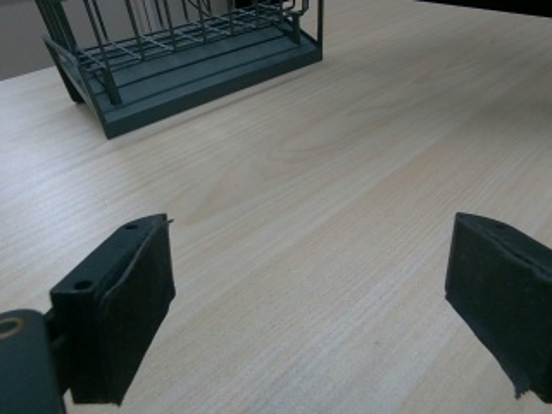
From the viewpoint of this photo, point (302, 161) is 24.5 cm away.
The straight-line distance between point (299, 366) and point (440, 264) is 8.1 cm.
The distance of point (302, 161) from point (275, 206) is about 4.8 cm.
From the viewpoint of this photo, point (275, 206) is 21.2 cm away.
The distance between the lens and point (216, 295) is 16.6 cm.
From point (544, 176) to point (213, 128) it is 22.2 cm.
